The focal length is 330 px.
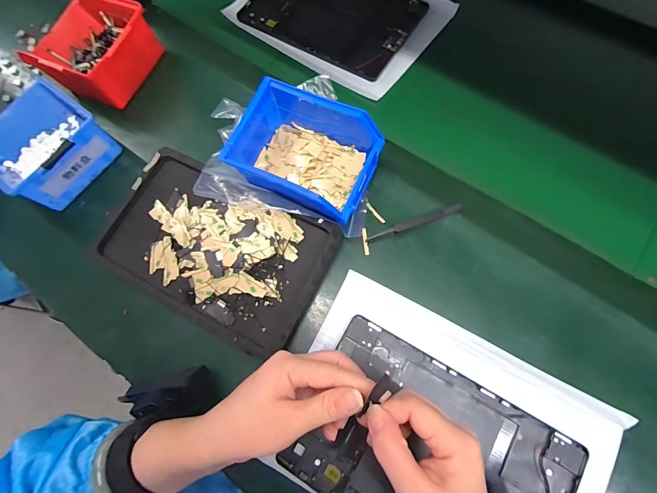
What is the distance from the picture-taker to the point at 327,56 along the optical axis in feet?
1.56

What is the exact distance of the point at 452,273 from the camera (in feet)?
1.18

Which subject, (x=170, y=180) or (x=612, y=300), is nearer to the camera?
(x=612, y=300)

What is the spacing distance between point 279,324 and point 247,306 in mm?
43

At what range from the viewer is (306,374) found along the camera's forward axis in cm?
23.3

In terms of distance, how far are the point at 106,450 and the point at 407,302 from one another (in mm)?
291

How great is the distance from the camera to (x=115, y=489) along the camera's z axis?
0.24 m

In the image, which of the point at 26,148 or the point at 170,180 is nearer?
the point at 170,180

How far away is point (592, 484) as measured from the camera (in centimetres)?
29.1

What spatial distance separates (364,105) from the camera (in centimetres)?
43.0

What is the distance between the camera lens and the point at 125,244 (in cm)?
39.7

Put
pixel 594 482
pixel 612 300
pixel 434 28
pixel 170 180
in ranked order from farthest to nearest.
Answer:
pixel 434 28
pixel 170 180
pixel 612 300
pixel 594 482

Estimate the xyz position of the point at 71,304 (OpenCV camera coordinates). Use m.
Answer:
(-0.300, 0.067, 0.389)

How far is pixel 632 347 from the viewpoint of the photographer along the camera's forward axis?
0.32 metres

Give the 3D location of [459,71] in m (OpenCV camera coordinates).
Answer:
(0.178, -0.238, 0.453)

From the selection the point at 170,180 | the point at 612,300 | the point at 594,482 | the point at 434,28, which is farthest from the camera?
the point at 434,28

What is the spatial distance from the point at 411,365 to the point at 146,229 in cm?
33.4

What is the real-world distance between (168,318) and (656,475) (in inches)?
19.25

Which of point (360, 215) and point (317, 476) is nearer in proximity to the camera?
point (317, 476)

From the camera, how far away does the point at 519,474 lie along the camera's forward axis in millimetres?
299

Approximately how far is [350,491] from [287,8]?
2.113ft

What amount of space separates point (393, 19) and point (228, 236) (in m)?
0.40

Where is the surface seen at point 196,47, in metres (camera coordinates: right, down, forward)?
(-0.194, -0.292, 0.489)
